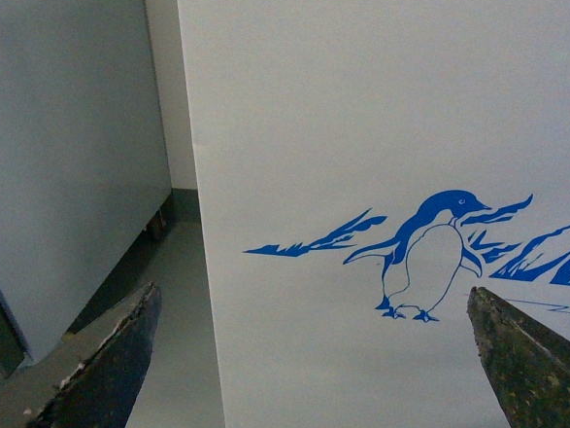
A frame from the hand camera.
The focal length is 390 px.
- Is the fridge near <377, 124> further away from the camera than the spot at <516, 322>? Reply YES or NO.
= YES
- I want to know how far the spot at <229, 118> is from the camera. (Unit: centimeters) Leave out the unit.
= 27.0
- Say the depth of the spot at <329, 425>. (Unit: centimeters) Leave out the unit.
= 44.1
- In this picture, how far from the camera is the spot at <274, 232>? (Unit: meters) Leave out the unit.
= 0.316
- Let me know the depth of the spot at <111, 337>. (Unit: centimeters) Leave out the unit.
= 7.5
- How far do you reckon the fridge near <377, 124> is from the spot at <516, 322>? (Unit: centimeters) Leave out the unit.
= 19.3
